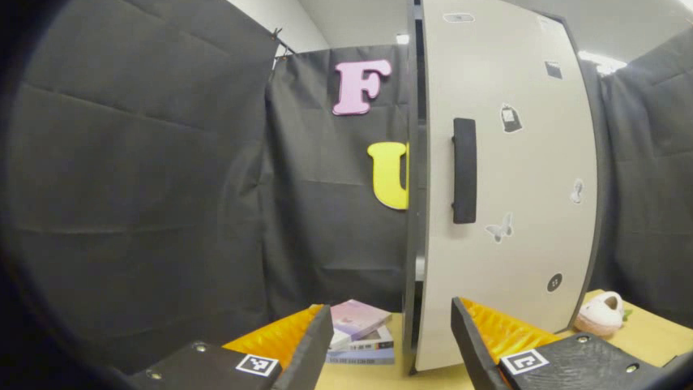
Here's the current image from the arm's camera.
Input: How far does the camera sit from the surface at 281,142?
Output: 118.7 cm.
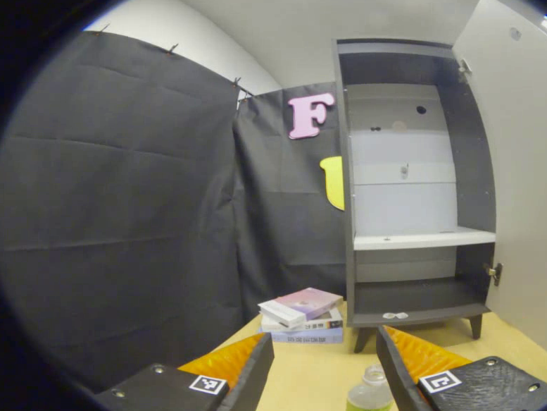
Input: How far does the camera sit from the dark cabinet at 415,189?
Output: 63.9 cm.
